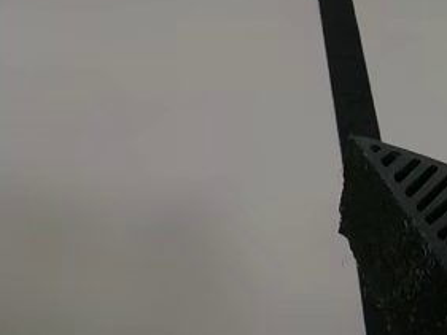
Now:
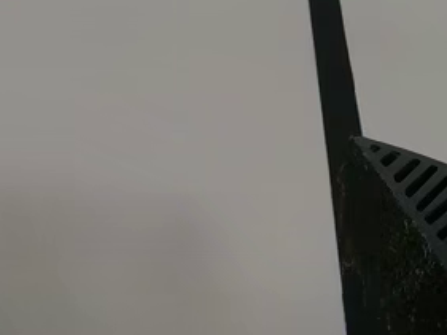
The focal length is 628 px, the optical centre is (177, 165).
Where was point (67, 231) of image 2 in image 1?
[71, 186]
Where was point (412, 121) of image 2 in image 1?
[420, 70]
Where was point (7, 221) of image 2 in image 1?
[10, 178]
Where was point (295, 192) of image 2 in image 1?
[302, 143]
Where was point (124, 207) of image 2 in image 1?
[129, 161]
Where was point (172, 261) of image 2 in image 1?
[179, 213]
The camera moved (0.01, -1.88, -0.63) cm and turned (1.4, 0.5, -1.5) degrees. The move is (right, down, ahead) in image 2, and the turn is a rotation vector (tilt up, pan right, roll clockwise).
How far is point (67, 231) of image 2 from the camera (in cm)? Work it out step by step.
In image 1: (71, 186)
Lens distortion: small
Without the rotation = (71, 186) rotated by (-1.4, -0.5, 1.5) degrees = (65, 199)
Shift in y = 199 - 231 = -32 px
Pixels from centre = 199 - 165 = 34 px
Depth = (focal length * move down - pixels from centre * move ahead) / shift = (628 * (-1.88) - 34 * (-0.63)) / (-32) = (-1180.64 - (-21.42)) / (-32) = -1159.22 / (-32) = 36.2 cm
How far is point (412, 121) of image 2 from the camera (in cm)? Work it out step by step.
In image 1: (420, 70)
Lens distortion: small
Without the rotation = (420, 70) rotated by (-1.4, -0.5, 1.5) degrees = (415, 92)
Shift in y = 92 - 121 = -29 px
Pixels from centre = 92 - 165 = -73 px
Depth = (focal length * move down - pixels from centre * move ahead) / shift = (628 * (-1.88) - (-73) * (-0.63)) / (-29) = (-1180.64 - 45.99) / (-29) = -1226.63 / (-29) = 42.3 cm
